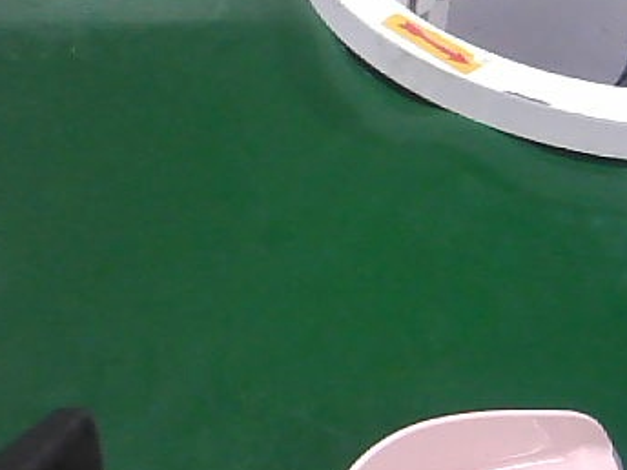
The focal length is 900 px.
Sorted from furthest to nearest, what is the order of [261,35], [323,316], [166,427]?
[261,35] → [323,316] → [166,427]

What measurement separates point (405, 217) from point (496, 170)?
7.9cm

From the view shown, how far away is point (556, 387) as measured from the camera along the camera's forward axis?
475mm

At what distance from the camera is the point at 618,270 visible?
0.533 meters

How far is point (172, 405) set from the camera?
0.469m

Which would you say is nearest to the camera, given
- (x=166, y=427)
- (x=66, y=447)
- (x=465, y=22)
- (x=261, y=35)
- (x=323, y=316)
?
(x=66, y=447)

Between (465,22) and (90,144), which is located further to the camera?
(465,22)

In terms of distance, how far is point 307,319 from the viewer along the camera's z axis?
0.508 m

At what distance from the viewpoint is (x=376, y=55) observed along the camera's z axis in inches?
25.95

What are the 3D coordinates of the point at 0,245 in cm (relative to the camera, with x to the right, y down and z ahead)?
(-18.2, 0.6, 54.7)

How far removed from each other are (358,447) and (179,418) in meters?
0.092

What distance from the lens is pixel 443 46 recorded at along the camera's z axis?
631 mm

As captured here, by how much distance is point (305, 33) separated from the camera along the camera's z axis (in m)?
0.707

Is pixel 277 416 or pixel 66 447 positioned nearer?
pixel 66 447

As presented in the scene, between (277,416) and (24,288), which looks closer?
(277,416)

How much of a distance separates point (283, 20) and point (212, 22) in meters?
0.055

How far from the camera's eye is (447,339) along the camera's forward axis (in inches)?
19.63

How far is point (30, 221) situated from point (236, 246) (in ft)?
0.409

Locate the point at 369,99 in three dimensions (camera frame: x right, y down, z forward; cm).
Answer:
(4.0, -9.8, 64.9)

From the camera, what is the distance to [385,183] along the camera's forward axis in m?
0.588

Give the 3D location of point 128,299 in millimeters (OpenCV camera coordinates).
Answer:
(-103, 36, 518)

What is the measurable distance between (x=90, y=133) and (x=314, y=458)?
0.290m

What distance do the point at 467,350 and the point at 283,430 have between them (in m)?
0.111
